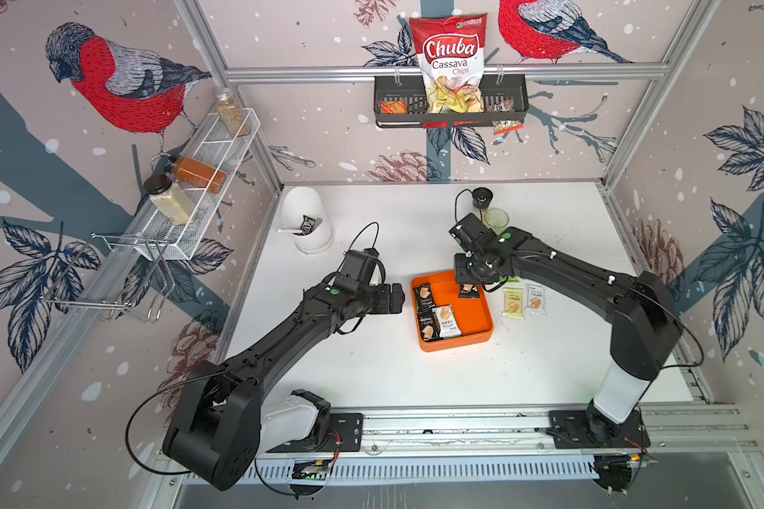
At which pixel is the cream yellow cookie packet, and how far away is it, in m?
(513, 308), 0.914 m
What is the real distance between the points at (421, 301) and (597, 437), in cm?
46.4
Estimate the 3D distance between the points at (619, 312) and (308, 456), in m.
0.679
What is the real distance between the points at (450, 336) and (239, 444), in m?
0.535
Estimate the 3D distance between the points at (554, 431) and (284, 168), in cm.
109.9
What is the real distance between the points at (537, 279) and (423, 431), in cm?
44.9
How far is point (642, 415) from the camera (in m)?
0.765
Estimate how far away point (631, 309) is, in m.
0.455
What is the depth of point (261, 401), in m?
0.462
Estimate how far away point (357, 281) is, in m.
0.677
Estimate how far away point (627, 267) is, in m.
1.020
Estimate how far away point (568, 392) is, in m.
0.805
